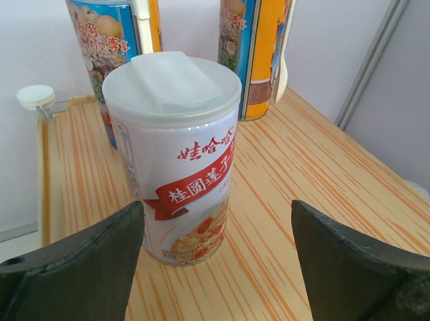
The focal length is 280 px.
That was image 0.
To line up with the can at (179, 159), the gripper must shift left.
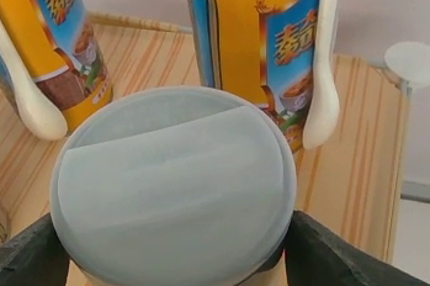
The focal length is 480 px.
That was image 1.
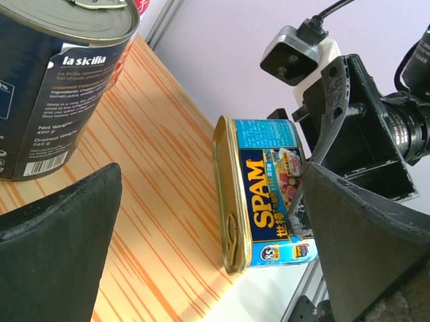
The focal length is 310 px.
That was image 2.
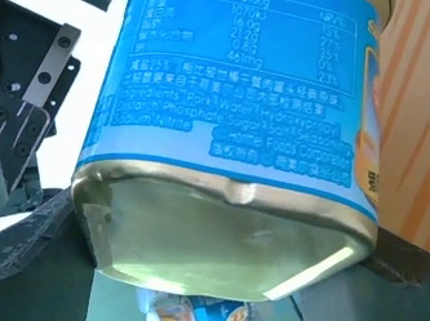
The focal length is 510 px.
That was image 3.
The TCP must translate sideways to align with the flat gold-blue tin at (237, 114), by 0.8 centimetres right.
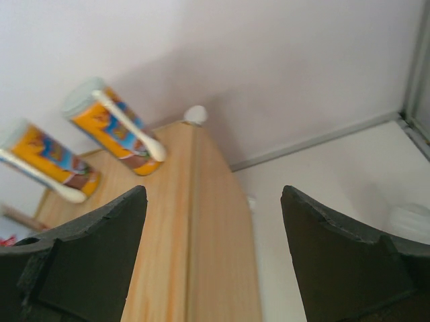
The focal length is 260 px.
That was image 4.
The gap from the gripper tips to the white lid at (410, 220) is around 39.3 centimetres.
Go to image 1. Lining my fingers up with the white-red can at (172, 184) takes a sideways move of 0.1 centimetres left.
